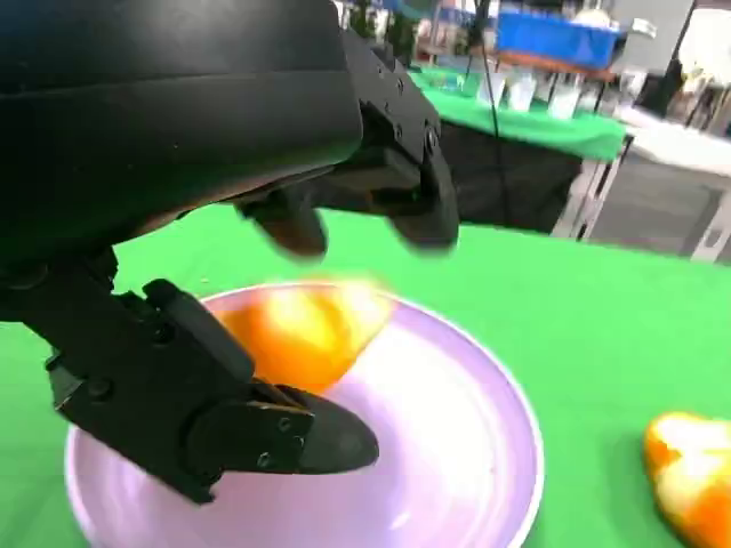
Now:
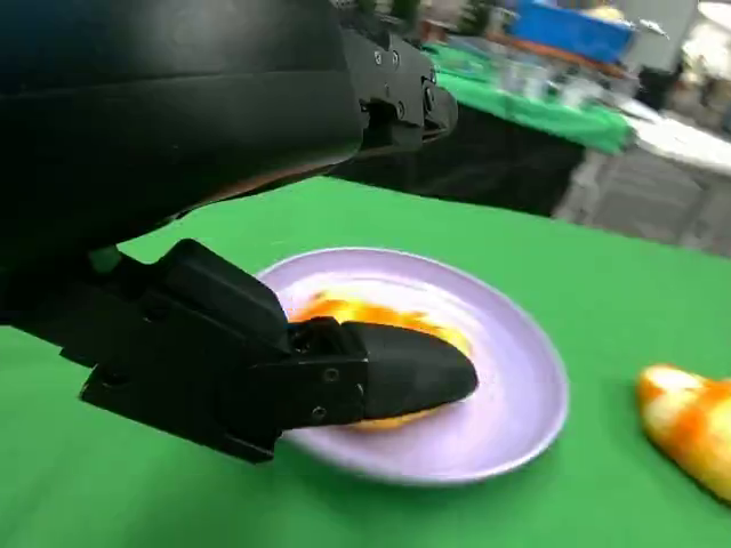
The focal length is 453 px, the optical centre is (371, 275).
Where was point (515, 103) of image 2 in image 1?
[501, 115]
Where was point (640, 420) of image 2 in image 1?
[650, 491]
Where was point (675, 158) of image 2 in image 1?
[679, 164]
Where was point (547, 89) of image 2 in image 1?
[534, 99]
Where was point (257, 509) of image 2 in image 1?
out of view
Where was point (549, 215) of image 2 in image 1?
[548, 230]
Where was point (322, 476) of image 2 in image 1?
out of view
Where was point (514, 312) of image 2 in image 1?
[482, 354]
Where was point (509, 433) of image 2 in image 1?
[467, 527]
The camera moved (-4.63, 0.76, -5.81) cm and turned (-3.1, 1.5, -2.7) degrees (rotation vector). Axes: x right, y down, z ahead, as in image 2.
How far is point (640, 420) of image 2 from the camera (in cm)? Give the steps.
In image 1: (650, 491)
Lens distortion: small
With the camera's turn undone = (650, 491) rotated by (3.1, -1.5, 2.7) degrees = (618, 471)
Disparity in y = 471 - 420 = 51 px
Pixels from centre = 471 - 275 = 196 px
Depth = (focal length * move down - pixels from centre * move ahead) / disparity = (453 * 0.76 - 196 * (-5.81)) / 51 = (344.28 - (-1138.76)) / 51 = 1483.04 / 51 = 29.1 cm
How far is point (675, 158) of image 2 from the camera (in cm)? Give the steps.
In image 1: (679, 164)
Lens distortion: small
With the camera's turn undone = (679, 164) rotated by (3.1, -1.5, 2.7) degrees = (671, 154)
Disparity in x = 671 - 675 = -4 px, too small to triangulate
Depth by eye ≈ 101.4 cm
